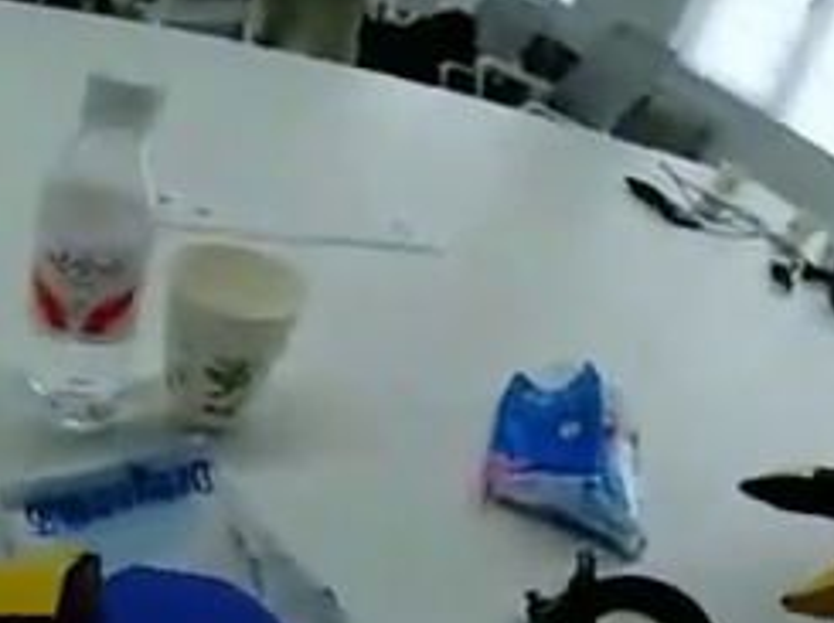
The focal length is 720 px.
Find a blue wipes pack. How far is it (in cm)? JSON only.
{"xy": [563, 437], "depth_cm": 45.8}
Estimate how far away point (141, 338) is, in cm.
39.8
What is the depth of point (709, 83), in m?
2.731
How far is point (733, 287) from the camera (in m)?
0.968
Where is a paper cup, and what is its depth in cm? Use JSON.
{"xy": [229, 297], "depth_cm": 34.2}
